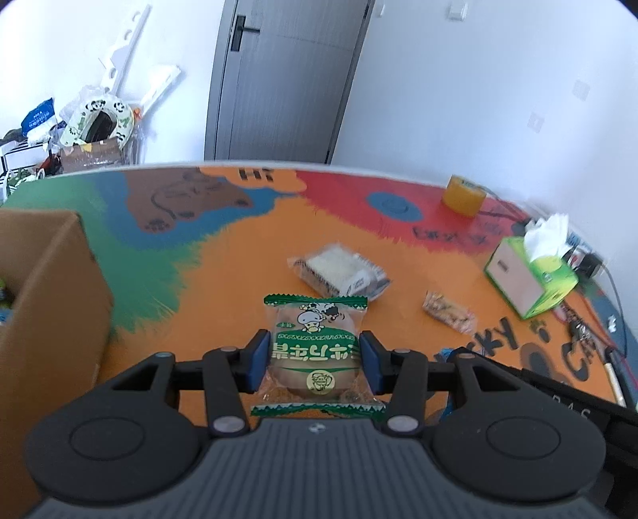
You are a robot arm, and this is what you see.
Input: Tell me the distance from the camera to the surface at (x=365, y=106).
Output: 1.51 m
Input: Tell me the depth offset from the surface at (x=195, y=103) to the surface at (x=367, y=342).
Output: -1.31 m
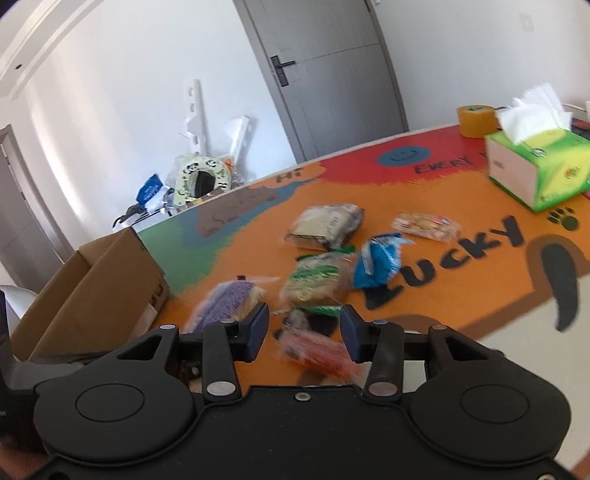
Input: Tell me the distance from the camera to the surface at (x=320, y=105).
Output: 1.70 m
